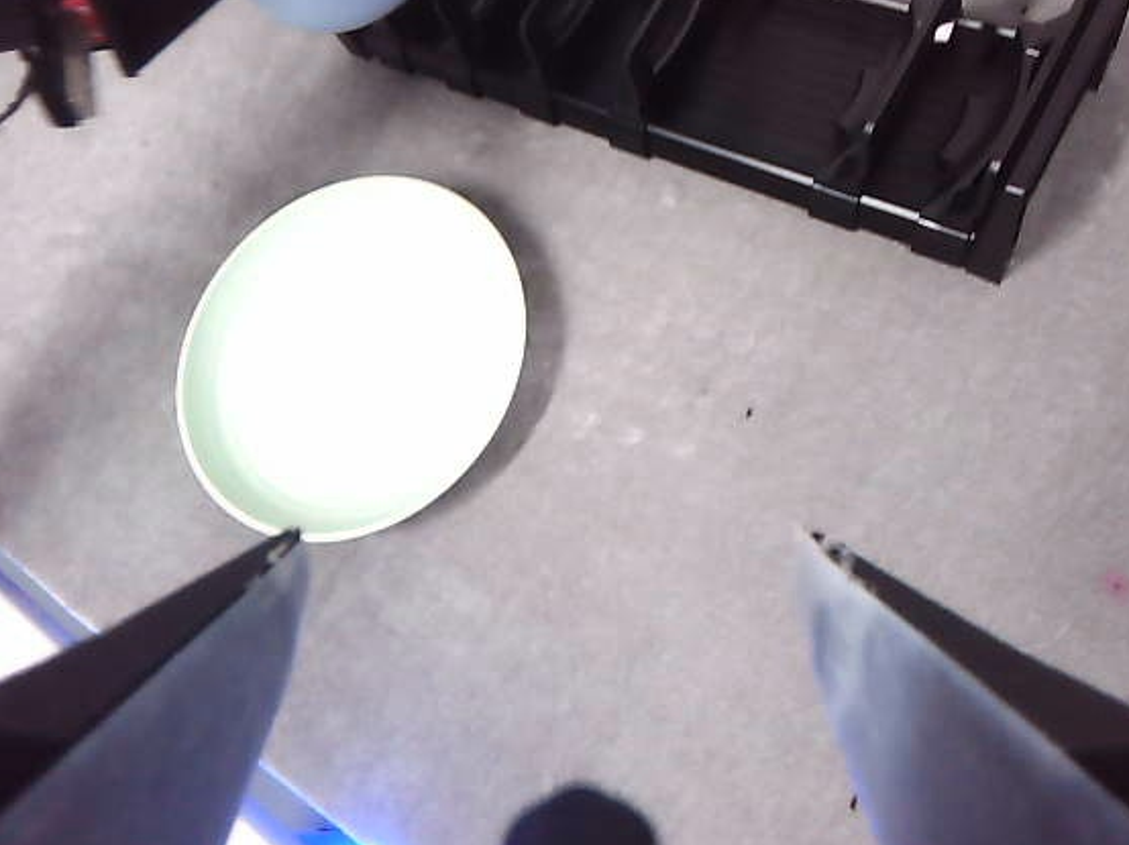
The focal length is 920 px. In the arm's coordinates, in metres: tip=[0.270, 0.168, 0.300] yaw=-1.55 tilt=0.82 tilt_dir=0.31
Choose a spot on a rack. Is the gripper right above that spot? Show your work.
Rack: at (777, 64)
Going straight down, the gripper lands at: (752, 697)
Gap right in the image ≈ 0.034 m
Gap up in the image ≈ 0.303 m
Image right, in the arm's axes = (cos(yaw), sin(yaw)) = (cos(-1.55), sin(-1.55)) = (0.021, -1.000)
Image up, in the arm's axes = (-sin(yaw), cos(yaw)) = (1.000, 0.021)
Move = gap right * image right + gap up * image up = 0.034 * (0.021, -1.000) + 0.303 * (1.000, 0.021) = (0.304, -0.028) m
Goal = tip + move = (0.270, 0.168) + (0.304, -0.028) = (0.574, 0.140) m
Length of the move = sqrt(0.304^2 + (-0.028)^2) = 0.305 m
Lined up (within 0.02 m)? 0.305 >= 0.02, so no
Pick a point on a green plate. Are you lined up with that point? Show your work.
Green plate: at (353, 355)
Going straight down, the gripper lands at: (752, 697)
Gap right in the image ≈ -0.202 m
Gap up in the image ≈ 0.176 m
Image right, in the arm's axes = (cos(yaw), sin(yaw)) = (cos(-1.55), sin(-1.55)) = (0.021, -1.000)
Image up, in the arm's axes = (-sin(yaw), cos(yaw)) = (1.000, 0.021)
Move = gap right * image right + gap up * image up = -0.202 * (0.021, -1.000) + 0.176 * (1.000, 0.021) = (0.172, 0.206) m
Goal = tip + move = (0.270, 0.168) + (0.172, 0.206) = (0.442, 0.374) m
Length of the move = sqrt(0.172^2 + 0.206^2) = 0.268 m
Lined up (within 0.02 m)? 0.268 >= 0.02, so no
